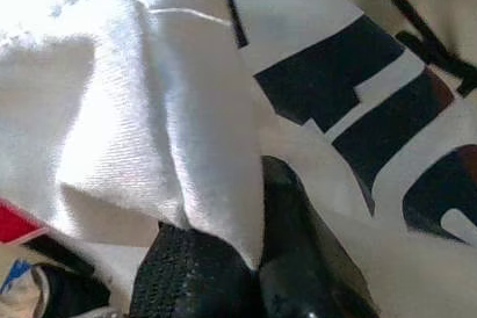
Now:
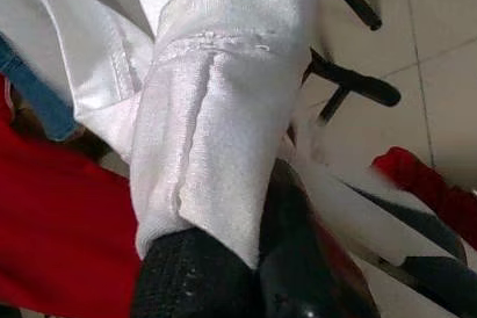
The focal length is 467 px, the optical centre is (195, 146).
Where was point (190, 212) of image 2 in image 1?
moved
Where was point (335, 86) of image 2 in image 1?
[459, 80]
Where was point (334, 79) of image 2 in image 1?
[458, 73]
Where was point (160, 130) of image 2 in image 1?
moved
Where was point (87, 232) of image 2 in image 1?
hidden
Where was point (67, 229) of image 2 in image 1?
hidden
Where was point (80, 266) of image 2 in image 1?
hidden
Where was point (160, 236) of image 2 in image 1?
on the gripper
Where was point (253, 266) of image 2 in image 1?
on the gripper
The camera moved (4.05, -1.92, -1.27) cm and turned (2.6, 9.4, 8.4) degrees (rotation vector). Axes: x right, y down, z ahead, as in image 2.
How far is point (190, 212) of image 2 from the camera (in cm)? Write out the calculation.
In image 1: it moved, so can't triangulate
Depth by eye ≈ 6.1 cm
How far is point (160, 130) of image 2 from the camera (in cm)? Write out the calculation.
In image 1: it moved, so can't triangulate
Depth by eye ≈ 7.3 cm
